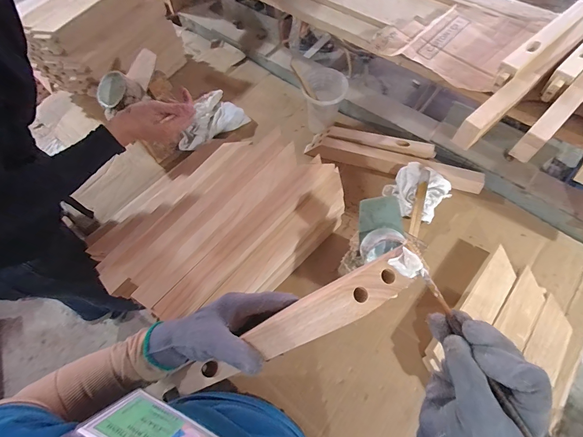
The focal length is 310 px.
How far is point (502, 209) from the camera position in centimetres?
77.9

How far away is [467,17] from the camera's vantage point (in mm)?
660

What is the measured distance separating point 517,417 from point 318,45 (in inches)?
88.97

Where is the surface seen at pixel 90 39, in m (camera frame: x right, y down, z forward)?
(-0.528, -0.470, 0.814)

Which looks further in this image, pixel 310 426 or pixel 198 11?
pixel 198 11

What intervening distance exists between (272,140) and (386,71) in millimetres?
1854

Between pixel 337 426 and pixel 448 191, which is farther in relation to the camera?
pixel 448 191

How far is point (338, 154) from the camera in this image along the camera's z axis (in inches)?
31.51

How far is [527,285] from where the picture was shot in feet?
2.049

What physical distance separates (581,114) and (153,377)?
2.497 ft

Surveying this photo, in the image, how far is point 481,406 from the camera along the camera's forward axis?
0.704 ft

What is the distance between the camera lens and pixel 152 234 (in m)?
0.652

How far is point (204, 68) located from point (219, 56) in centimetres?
7.6

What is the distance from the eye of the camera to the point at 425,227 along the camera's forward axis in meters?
0.736

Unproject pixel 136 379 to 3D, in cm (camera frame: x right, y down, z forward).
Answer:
(-17.1, 17.8, 34.2)

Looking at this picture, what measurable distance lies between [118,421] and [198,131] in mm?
763

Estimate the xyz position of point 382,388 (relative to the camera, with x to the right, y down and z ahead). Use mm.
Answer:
(178, 333, 607)

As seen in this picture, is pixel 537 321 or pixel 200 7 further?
pixel 200 7

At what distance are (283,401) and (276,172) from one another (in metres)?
0.463

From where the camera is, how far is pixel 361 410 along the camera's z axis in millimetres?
592

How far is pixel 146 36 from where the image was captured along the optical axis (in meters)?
0.895

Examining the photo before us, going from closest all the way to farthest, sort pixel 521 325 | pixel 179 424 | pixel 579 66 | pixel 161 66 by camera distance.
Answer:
1. pixel 179 424
2. pixel 579 66
3. pixel 521 325
4. pixel 161 66

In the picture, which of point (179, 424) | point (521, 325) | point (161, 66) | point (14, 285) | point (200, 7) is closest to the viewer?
point (179, 424)
